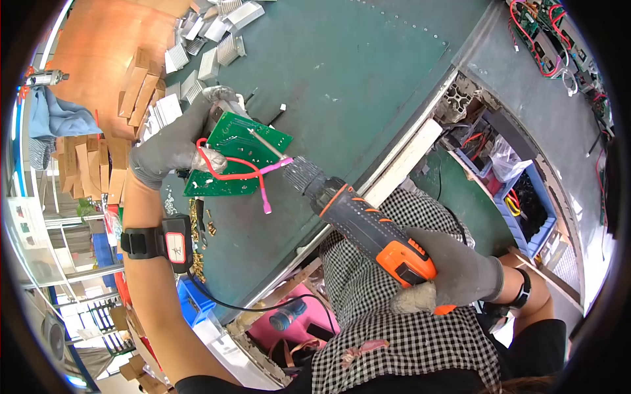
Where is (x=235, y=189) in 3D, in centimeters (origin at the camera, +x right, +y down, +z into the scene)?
(-11.9, 0.2, 29.5)

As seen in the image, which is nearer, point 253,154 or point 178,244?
point 178,244

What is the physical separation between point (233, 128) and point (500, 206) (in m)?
0.726

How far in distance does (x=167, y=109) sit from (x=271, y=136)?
1.208ft

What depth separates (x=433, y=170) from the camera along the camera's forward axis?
85.8 cm

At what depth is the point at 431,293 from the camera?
0.126 meters

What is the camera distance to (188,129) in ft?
0.639

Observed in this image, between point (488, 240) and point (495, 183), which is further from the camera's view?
point (488, 240)

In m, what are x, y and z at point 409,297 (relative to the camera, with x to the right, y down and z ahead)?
(0.080, 0.089, 0.135)

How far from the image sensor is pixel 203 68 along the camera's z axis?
0.371 m

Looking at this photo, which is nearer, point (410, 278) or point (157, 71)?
point (410, 278)

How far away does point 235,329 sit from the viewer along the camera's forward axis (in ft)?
1.328

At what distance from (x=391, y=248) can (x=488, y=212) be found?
0.981 m

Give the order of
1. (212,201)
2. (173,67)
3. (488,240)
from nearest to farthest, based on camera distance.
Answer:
(212,201), (173,67), (488,240)

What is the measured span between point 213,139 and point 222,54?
29.6 centimetres

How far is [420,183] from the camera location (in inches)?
34.72

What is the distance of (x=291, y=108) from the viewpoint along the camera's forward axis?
30.7 centimetres

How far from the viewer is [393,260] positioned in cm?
15.3

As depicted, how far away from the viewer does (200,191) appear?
9.30 inches

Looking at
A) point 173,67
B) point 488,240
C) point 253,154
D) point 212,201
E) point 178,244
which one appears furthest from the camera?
point 488,240

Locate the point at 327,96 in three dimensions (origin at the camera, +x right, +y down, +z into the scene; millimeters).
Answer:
(23, -139, 281)

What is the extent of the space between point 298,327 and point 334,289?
505 millimetres

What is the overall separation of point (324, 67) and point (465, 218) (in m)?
0.959
